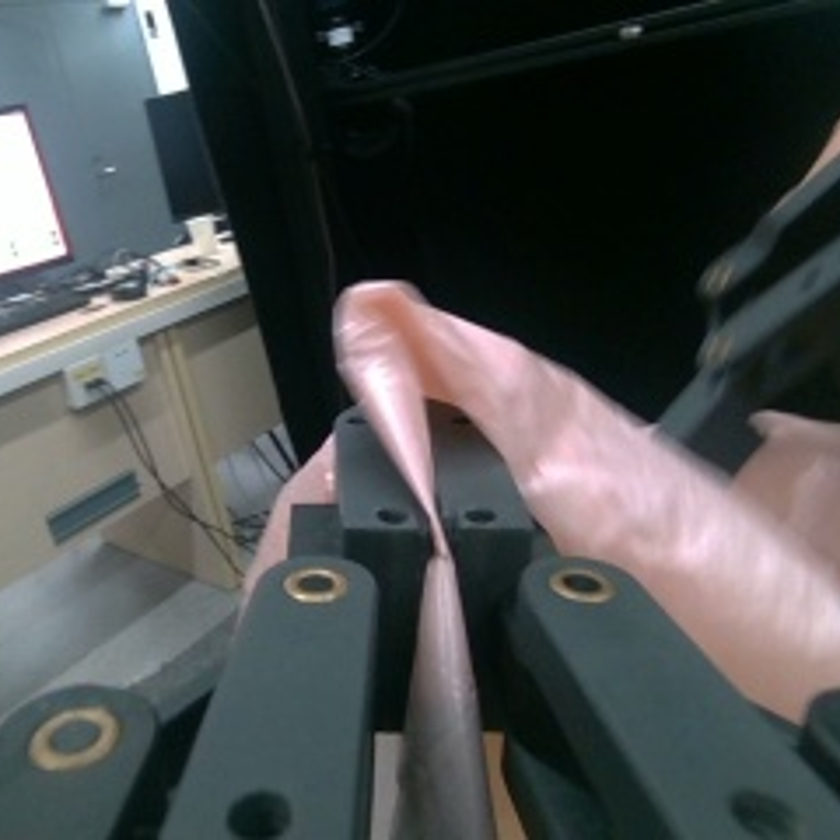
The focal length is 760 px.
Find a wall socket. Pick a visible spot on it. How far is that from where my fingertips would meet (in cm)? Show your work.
Where the fingertips would meet: pixel (399, 463), depth ≈ 11.2 cm
Wall socket: pixel (117, 369), depth ≈ 150.5 cm
Forward = object depth - fingertip depth = 150.5 - 11.2 = 139.3 cm
Right of the fingertips ≈ -42.5 cm
Down from the fingertips ≈ -10.5 cm
Straight-line distance = sqrt(forward^2 + right^2 + down^2) = sqrt(139.3^2 + (-42.5)^2 + (-10.5)^2) = 146.0 cm
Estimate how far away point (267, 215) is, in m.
1.435
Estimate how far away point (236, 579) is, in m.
1.824
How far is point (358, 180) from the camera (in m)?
1.458
